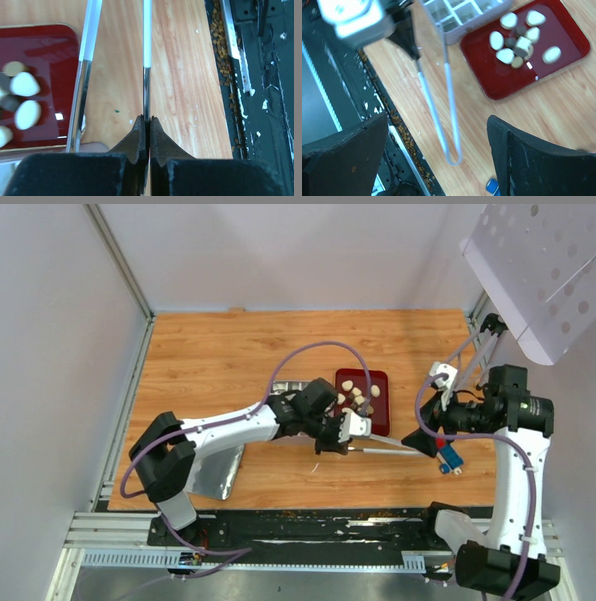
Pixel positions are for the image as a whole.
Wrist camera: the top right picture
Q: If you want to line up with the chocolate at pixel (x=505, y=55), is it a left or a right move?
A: Right
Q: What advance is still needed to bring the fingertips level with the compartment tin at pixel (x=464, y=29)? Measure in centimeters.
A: 27.0 centimeters
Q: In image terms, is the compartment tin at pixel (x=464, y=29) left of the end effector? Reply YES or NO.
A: NO
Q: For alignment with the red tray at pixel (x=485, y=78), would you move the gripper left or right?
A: Right
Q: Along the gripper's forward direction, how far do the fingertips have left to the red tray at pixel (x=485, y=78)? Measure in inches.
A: 7.8 inches
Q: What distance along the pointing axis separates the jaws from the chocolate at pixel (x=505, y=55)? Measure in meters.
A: 0.224 meters
